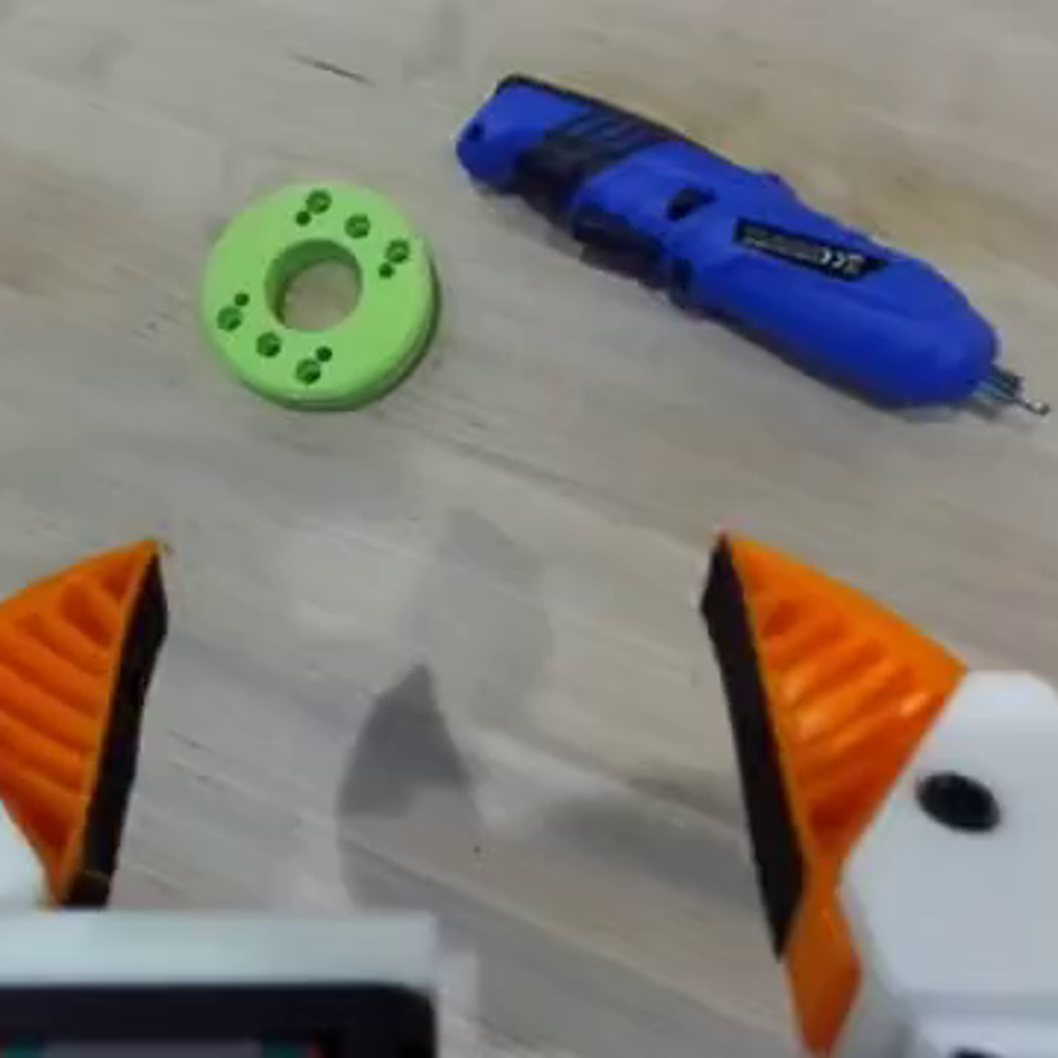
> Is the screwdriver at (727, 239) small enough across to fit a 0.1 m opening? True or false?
True
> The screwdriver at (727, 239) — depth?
Roughly 37.2 cm.
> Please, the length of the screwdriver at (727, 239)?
It comes to about 23.3 cm.
